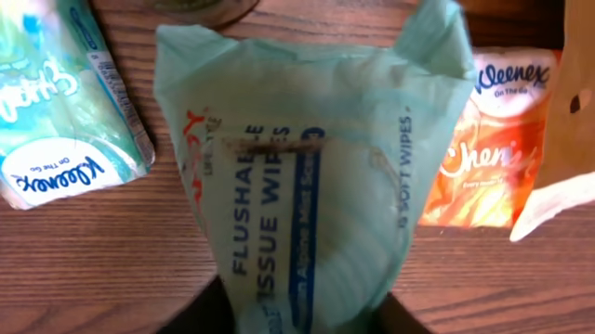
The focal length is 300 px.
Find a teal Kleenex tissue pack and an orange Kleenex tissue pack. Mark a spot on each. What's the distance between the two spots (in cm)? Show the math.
Teal Kleenex tissue pack: at (56, 111), depth ≈ 10.3 cm
Orange Kleenex tissue pack: at (488, 139), depth ≈ 11.7 cm
Offset across the image ≈ 15.8 cm
Depth offset = 11.7 − 10.3 = 1.4 cm
Straight-line distance = √(offset across the image² + depth offset²) = √(15.8² + 1.4²) = 15.9 cm
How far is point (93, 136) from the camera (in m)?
0.108
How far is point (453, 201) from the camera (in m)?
0.128
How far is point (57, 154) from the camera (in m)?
0.106
